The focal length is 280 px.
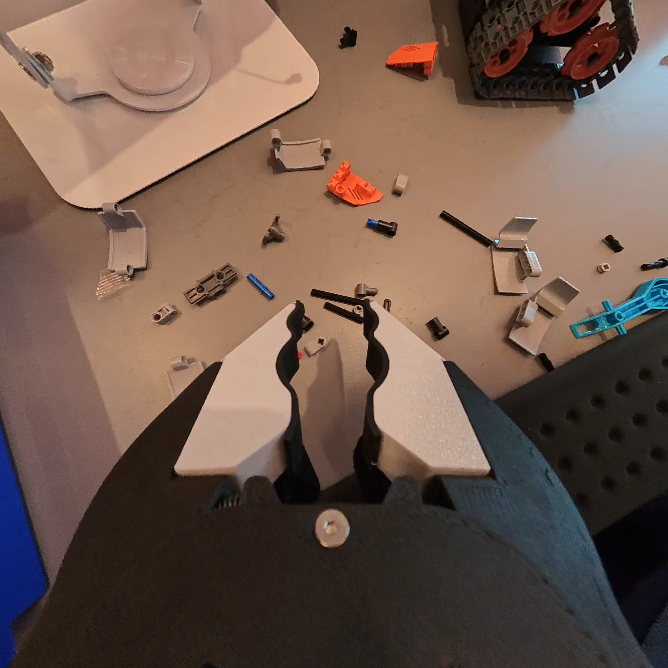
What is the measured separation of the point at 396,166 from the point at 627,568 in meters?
0.291

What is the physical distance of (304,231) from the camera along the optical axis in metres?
0.199

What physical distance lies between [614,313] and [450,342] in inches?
4.46

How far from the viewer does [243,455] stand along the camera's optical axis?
6.5 cm

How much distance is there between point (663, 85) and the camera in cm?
24.9

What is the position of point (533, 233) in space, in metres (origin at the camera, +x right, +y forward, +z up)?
(0.152, 0.213, 0.076)

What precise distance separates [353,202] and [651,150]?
0.860 feet

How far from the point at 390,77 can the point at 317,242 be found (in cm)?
15.7

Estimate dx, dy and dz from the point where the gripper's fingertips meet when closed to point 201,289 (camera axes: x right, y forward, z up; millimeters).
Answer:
(-87, 31, 14)

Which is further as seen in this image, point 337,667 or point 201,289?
point 201,289

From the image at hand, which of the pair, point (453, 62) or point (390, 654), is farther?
point (453, 62)

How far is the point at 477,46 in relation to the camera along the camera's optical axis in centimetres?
20.9

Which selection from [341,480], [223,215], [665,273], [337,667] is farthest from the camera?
[665,273]

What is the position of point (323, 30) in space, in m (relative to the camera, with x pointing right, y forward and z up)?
(-0.009, 0.229, 0.248)

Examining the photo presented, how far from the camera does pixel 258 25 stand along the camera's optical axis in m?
0.221

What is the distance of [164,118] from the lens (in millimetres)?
201

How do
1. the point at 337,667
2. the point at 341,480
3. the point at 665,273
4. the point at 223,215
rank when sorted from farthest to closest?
the point at 665,273, the point at 223,215, the point at 341,480, the point at 337,667

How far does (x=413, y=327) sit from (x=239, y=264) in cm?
12.7

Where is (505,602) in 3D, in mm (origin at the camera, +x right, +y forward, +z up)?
(25, 41, -39)

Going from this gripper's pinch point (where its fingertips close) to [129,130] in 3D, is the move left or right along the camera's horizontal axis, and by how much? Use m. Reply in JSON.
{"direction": "left", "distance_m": 0.144}

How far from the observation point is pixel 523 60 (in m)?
0.235

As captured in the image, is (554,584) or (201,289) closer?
(554,584)

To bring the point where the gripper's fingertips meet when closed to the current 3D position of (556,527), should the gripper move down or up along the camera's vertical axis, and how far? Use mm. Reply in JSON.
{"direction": "down", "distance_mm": 52}

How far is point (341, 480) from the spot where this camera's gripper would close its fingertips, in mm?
108

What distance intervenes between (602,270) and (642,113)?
0.160m

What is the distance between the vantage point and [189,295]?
0.179 m

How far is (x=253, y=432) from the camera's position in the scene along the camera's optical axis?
2.77 inches
